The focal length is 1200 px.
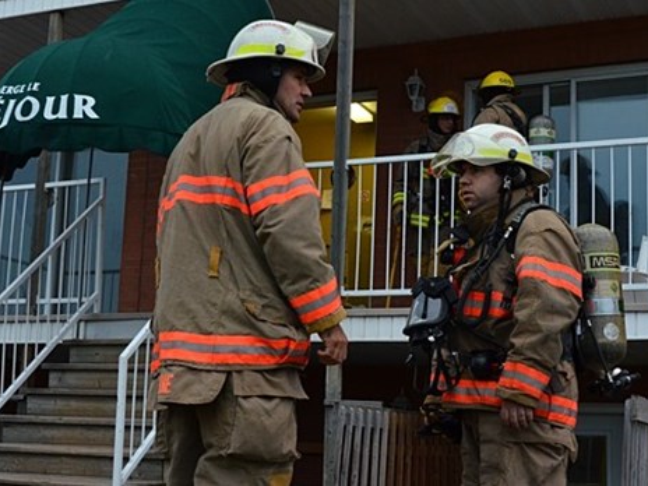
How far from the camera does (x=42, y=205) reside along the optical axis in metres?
10.7

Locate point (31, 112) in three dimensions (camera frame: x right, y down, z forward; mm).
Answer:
(-2113, -943, 8628)

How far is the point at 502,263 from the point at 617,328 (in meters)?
0.58

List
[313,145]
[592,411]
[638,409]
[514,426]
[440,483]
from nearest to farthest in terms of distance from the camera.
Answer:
[514,426] → [638,409] → [440,483] → [592,411] → [313,145]

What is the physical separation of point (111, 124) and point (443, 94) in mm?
3640

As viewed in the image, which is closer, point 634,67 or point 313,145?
point 634,67

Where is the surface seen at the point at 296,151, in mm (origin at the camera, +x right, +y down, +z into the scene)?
(-101, -337, 4432)

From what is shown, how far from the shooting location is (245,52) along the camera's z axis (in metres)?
4.63

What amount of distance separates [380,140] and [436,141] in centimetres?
132

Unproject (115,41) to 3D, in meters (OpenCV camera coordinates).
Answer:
(-1.54, -1.49, 8.83)

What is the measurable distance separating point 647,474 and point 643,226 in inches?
167

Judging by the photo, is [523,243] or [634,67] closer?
[523,243]

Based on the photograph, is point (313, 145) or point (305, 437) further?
point (313, 145)

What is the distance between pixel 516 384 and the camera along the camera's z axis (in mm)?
4955

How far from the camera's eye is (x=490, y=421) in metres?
5.24

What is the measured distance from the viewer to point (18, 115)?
8673mm

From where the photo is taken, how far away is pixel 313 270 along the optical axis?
4.23 metres

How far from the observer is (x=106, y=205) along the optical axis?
41.9ft

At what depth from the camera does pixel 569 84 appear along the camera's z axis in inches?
429

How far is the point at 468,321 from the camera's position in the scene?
17.6ft

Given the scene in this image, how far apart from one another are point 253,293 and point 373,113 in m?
8.37

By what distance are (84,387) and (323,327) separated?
5.75m

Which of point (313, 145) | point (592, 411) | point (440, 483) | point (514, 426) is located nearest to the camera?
point (514, 426)
